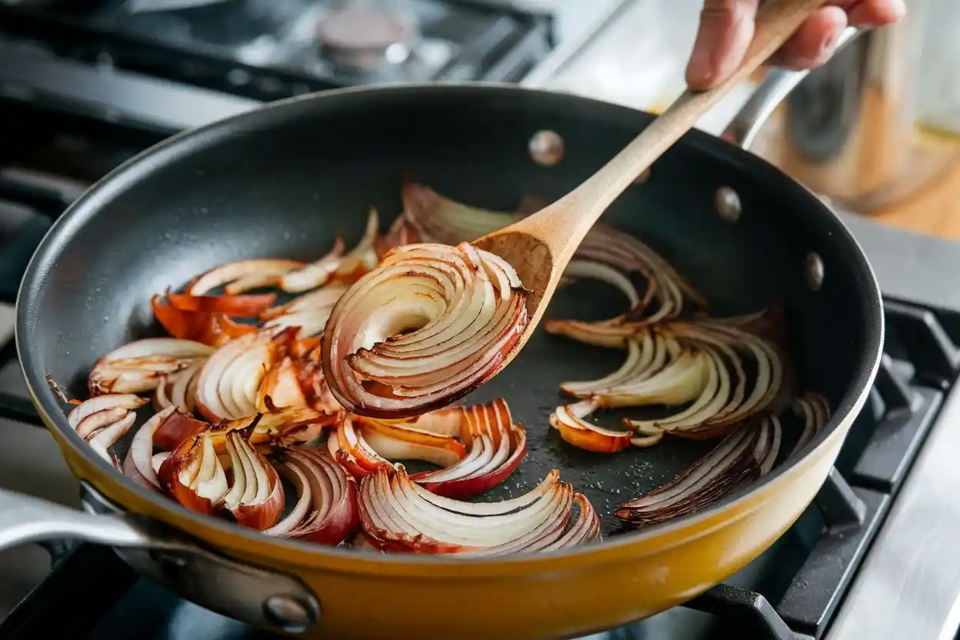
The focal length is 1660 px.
What's the distance to the red onion slice near (x=422, y=330) from the camera position? (in inches)
Roughly 22.9 in.
Point (x=925, y=311) is it farther from camera than the white onion slice near (x=463, y=520)? True or false?
True.
Guess how far point (x=638, y=327) is from the lens. (in inches)
Roughly 25.5 in.
For this image, determine the depth of point (x=686, y=325). (in inches)
Roughly 25.7 in.
Can you measure the white onion slice near (x=463, y=520) to point (x=925, y=311)? (in inches)
Roughly 8.3 in.
the camera and point (x=551, y=440) more than 10 in apart? True or false?
True.
